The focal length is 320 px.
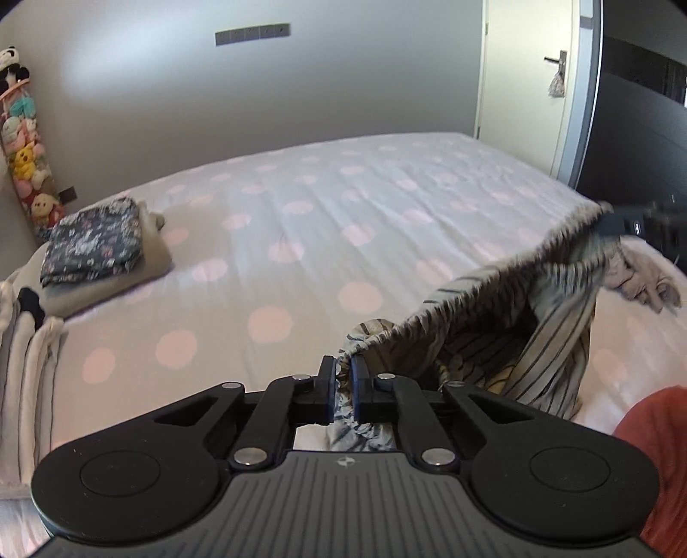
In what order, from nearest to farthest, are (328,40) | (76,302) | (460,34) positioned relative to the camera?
(76,302) → (328,40) → (460,34)

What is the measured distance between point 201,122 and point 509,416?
1.943 m

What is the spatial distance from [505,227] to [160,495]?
0.768m

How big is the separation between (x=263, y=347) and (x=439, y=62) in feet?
7.422

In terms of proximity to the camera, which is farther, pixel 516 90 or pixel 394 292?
pixel 516 90

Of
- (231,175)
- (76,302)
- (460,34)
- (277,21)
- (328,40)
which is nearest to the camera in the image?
(76,302)

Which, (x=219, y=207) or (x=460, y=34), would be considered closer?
(x=219, y=207)

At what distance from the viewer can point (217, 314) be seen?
477mm

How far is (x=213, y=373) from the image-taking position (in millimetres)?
396

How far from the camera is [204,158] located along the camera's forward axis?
1648 millimetres

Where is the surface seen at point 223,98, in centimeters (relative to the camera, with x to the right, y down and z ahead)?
(-68.8, -106.8, 148.6)

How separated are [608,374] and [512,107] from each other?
2.168 m

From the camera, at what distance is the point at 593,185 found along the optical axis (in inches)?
57.90

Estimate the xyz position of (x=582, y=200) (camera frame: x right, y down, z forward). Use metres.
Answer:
(0.797, -0.291, 0.824)

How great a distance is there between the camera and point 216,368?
404mm

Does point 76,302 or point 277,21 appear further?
point 277,21

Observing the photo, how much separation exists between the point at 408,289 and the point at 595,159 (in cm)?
183.3

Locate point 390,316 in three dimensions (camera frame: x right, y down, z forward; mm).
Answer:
(68, 44, 477)

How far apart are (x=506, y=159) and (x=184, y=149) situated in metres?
1.665

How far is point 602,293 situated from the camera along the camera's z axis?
49.7cm

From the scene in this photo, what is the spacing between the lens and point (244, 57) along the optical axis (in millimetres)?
1385

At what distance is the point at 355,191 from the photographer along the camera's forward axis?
0.801m

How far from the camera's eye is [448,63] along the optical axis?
1784 mm
